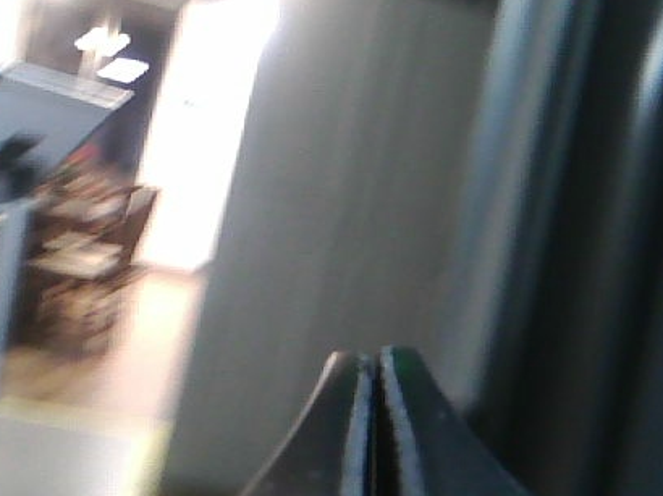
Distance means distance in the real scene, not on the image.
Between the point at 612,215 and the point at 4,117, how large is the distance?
27.22 inches

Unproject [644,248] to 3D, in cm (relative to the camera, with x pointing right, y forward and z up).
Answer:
(34.8, 87.2, 0.0)

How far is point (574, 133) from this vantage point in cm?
102.1

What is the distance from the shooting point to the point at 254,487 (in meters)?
0.08

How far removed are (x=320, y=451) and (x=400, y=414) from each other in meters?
0.01

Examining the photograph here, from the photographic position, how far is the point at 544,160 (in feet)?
3.44

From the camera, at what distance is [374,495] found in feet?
0.34

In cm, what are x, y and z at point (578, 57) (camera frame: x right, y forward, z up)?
(31.5, 99.2, 24.4)

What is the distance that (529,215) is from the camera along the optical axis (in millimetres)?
1067

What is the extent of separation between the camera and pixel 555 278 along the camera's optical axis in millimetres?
1048

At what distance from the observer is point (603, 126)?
970mm

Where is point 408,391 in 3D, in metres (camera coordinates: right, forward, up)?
(0.010, 0.101, -0.018)

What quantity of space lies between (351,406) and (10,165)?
886 mm

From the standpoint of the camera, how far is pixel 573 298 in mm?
1020

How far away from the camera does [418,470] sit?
83 mm
